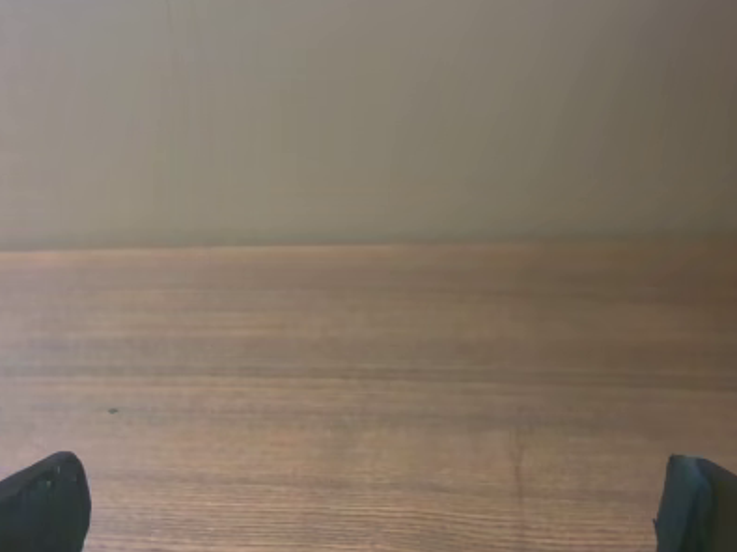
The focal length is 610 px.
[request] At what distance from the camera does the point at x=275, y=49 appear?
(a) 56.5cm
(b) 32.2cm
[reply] a
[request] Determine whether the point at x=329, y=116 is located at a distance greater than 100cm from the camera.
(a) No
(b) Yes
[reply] a
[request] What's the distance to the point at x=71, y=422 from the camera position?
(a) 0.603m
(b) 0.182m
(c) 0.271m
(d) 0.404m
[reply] d
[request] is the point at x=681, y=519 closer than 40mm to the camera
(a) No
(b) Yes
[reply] a
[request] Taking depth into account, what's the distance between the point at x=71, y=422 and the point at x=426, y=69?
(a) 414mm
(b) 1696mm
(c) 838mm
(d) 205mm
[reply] a
